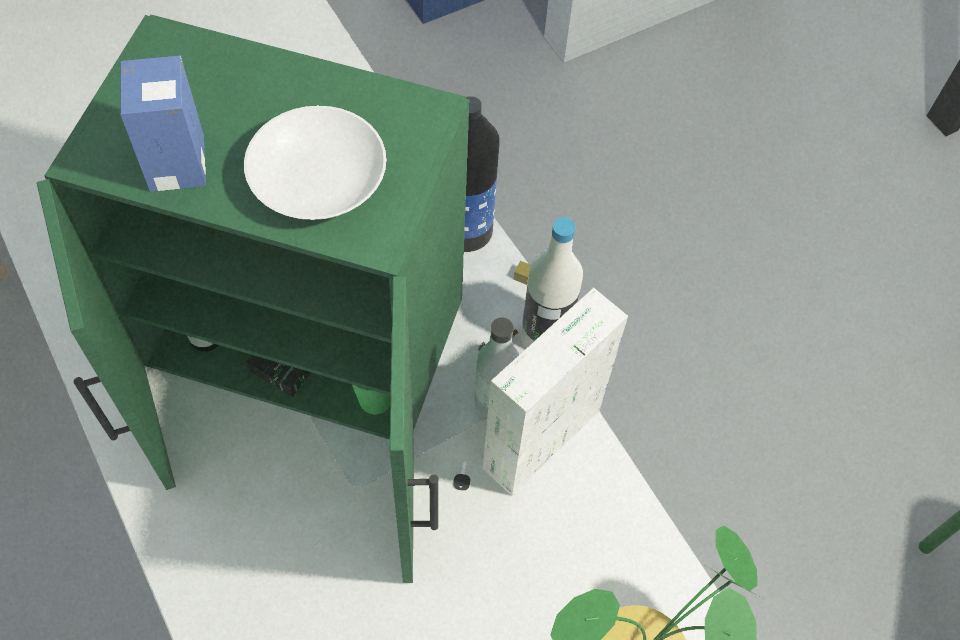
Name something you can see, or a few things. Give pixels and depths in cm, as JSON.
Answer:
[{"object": "bottle", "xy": [551, 283], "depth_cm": 153.4}, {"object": "box", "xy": [551, 390], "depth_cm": 136.7}]

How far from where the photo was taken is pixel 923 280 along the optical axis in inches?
101.57

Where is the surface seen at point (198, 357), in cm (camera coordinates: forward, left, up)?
(167.5, 42.5, -5.7)

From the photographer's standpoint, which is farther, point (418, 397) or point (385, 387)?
point (418, 397)

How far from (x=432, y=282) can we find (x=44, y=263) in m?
0.71

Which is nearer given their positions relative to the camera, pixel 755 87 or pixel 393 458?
pixel 393 458

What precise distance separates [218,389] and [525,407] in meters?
0.55

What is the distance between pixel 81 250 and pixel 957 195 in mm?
2143

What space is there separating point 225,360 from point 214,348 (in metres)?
0.03

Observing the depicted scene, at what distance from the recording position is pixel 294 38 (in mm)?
2010

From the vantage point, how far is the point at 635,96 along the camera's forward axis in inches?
111.17

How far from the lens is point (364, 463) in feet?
5.29

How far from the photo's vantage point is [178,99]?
1.15 m

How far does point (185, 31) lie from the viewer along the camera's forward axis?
1377 millimetres

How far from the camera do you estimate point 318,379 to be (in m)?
1.66

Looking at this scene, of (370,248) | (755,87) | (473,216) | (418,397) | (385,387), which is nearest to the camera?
(370,248)

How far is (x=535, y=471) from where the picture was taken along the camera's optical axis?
1.60 m

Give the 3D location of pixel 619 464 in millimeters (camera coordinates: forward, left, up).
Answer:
(1625, -205, -212)
